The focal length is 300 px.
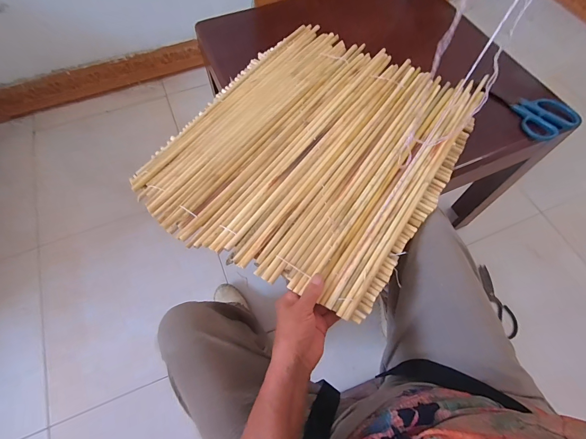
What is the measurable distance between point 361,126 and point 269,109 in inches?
6.49

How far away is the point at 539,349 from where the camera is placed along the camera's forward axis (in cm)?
81.7

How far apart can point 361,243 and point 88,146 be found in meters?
1.04

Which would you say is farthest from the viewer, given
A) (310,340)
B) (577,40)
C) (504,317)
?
(577,40)

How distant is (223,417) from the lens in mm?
376

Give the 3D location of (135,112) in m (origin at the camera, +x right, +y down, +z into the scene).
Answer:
(-0.569, -0.389, 1.104)

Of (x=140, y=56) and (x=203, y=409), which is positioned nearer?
(x=203, y=409)

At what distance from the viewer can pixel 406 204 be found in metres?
0.45

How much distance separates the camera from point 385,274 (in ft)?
1.34

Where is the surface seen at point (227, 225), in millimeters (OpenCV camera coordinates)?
(-95, 9, 444)

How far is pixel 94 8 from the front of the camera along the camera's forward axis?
90.8cm

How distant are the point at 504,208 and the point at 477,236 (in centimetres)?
12.0

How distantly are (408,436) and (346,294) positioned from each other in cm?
15.6

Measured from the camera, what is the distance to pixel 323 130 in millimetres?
518

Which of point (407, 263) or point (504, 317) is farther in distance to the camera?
point (504, 317)

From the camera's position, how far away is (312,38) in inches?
24.61

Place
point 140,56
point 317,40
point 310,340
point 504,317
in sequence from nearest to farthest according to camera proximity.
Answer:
point 310,340 → point 317,40 → point 504,317 → point 140,56

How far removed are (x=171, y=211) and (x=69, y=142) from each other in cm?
87.2

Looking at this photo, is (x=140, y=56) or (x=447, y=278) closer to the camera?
(x=447, y=278)

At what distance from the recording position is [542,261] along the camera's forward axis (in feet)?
2.88

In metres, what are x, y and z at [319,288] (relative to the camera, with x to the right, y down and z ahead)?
(0.034, 0.088, 0.386)

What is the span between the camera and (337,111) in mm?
537
